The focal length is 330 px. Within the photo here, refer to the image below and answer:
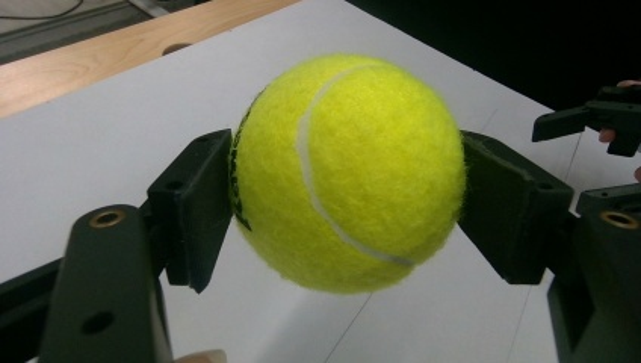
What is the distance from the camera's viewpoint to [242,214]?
94 millimetres

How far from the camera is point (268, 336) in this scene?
19.3 cm

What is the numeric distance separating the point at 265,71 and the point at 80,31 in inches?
63.35

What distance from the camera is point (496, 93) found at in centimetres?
41.3

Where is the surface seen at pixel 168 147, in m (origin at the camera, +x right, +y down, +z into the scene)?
(-0.123, -0.028, 0.265)

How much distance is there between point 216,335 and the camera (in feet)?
0.619

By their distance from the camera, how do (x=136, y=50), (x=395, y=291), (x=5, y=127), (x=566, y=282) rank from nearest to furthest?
(x=566, y=282)
(x=395, y=291)
(x=5, y=127)
(x=136, y=50)

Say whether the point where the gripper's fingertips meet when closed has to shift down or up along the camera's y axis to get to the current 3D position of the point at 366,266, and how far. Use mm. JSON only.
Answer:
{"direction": "down", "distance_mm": 27}

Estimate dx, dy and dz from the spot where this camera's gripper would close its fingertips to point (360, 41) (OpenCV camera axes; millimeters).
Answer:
(48, -179, 322)

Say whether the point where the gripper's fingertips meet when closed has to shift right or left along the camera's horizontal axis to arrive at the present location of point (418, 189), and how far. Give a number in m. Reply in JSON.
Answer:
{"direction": "right", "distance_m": 0.020}

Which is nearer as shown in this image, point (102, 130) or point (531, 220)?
point (531, 220)

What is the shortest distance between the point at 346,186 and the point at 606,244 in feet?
0.173

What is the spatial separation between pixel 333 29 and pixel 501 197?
1.335ft

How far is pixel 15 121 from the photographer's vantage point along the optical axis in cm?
25.6

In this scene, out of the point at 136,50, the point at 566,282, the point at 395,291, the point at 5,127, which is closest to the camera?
the point at 566,282

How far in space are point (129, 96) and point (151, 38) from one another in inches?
5.38

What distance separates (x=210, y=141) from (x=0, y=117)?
30.8cm

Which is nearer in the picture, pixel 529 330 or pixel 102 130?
pixel 529 330

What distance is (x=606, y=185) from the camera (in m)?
0.338

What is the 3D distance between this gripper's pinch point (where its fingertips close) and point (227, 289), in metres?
0.137

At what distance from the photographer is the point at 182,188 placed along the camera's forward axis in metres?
0.076

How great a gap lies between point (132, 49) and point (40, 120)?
0.497 feet

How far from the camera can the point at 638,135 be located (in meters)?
0.263

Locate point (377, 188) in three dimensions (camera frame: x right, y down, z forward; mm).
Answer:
(14, 2, 79)

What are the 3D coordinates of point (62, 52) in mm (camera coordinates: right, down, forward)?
(-275, -138, 347)

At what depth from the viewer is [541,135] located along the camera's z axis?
0.937 feet
